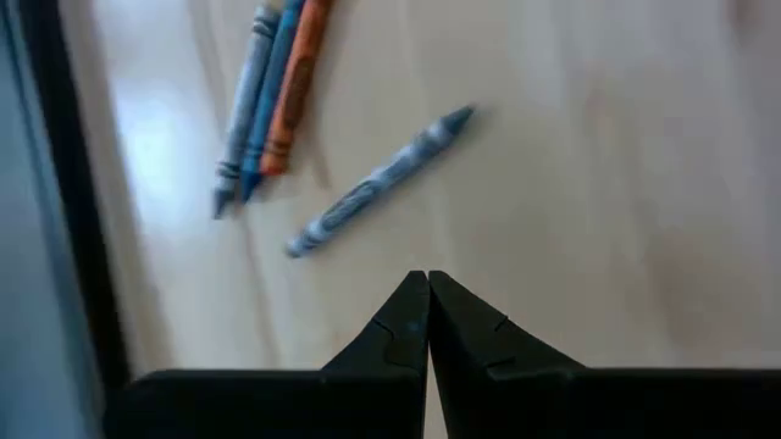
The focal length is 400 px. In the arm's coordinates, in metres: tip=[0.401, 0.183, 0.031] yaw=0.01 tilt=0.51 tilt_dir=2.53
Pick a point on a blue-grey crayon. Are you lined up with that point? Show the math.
Blue-grey crayon: pixel (432, 140)
Spot straight below the gripper: (464, 269)
Gap right in the image: about -0.010 m
Gap up in the image: about 0.046 m
Image right, in the arm's axes = (cos(yaw), sin(yaw)) = (cos(0.01), sin(0.01)) = (1.000, 0.010)
Image up, in the arm's axes = (-sin(yaw), cos(yaw)) = (-0.010, 1.000)
Move = gap right * image right + gap up * image up = -0.010 * (1.000, 0.010) + 0.046 * (-0.010, 1.000) = (-0.010, 0.046) m
New position = tip + move = (0.401, 0.183) + (-0.010, 0.046) = (0.391, 0.229) m
Distance to move = sqrt((-0.010)^2 + 0.046^2) = 0.047 m
Lined up (within 0.02 m)? 0.047 >= 0.02, so no
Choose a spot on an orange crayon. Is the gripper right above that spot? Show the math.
Orange crayon: pixel (305, 50)
Spot straight below the gripper: (464, 269)
Gap right in the image: about -0.060 m
Gap up in the image: about 0.084 m
Image right, in the arm's axes = (cos(yaw), sin(yaw)) = (cos(0.01), sin(0.01)) = (1.000, 0.010)
Image up, in the arm's axes = (-sin(yaw), cos(yaw)) = (-0.010, 1.000)
Move = gap right * image right + gap up * image up = -0.060 * (1.000, 0.010) + 0.084 * (-0.010, 1.000) = (-0.061, 0.083) m
New position = tip + move = (0.401, 0.183) + (-0.061, 0.083) = (0.340, 0.266) m
Distance to move = sqrt((-0.061)^2 + 0.083^2) = 0.103 m
Lined up (within 0.02 m)? 0.103 >= 0.02, so no
